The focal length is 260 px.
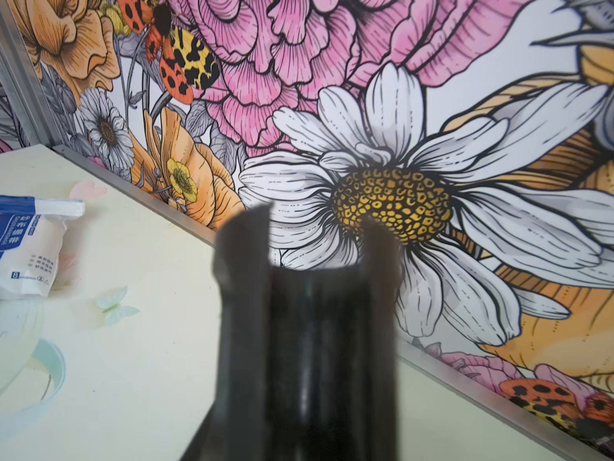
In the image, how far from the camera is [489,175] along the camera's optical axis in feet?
0.682

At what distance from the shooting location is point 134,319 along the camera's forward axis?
0.243m

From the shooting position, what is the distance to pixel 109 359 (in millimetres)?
212

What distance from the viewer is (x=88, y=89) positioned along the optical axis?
1.180 ft

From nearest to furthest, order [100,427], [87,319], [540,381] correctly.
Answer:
[100,427]
[87,319]
[540,381]

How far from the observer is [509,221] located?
0.217 meters

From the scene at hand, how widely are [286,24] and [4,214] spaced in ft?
1.154

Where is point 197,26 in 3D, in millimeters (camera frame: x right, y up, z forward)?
(-107, 183, 245)

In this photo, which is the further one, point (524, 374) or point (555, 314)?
point (524, 374)

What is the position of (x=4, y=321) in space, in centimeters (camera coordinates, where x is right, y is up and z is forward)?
(-28.7, -8.0, 21.0)

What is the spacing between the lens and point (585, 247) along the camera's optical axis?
206mm

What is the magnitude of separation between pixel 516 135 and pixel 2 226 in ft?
1.547

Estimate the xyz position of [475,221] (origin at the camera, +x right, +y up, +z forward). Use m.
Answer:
(0.135, 0.006, 0.227)

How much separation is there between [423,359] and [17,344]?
0.400 metres

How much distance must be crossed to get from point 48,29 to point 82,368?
437 mm

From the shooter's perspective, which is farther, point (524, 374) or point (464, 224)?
point (524, 374)

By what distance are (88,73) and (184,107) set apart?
0.613 ft

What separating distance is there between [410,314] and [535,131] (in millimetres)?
191

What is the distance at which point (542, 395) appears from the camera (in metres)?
0.280

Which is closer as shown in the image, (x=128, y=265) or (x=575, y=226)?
(x=575, y=226)

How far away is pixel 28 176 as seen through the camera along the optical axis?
0.357 meters

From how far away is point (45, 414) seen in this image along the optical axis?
0.173 m

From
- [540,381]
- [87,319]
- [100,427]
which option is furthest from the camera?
[540,381]
